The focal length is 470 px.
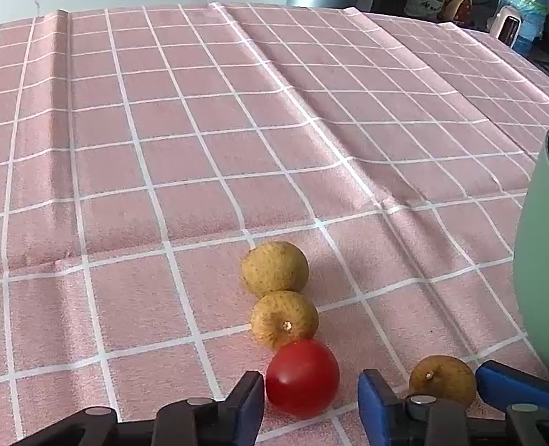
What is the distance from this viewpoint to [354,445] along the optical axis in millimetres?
159

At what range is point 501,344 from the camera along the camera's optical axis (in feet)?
0.670

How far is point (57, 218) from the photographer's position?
0.212 metres

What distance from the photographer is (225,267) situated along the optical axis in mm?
211

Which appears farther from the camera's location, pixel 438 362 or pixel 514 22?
pixel 514 22

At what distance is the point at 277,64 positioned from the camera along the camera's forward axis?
376 mm

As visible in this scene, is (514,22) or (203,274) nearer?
(203,274)

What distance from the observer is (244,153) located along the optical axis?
0.278 metres

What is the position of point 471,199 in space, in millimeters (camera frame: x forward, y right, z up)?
(286, 128, 17)

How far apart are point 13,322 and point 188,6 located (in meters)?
0.392

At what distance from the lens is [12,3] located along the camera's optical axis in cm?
125.0

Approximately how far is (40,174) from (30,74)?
0.136m

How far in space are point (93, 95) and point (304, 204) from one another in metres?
0.173

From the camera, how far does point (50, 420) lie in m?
0.145

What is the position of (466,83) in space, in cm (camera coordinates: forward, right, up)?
(44.2, 19.6, 14.9)

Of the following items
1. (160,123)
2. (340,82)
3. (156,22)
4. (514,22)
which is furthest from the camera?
(514,22)

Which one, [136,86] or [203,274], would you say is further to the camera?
[136,86]

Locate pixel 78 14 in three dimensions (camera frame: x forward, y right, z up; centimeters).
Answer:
(41.1, -20.0, 21.5)

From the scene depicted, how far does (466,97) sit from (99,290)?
0.375m

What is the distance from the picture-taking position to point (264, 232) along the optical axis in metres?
0.231

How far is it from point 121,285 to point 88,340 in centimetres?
3.1

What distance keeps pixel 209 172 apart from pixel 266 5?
321 mm

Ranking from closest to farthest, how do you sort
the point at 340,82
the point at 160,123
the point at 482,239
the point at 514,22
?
1. the point at 482,239
2. the point at 160,123
3. the point at 340,82
4. the point at 514,22
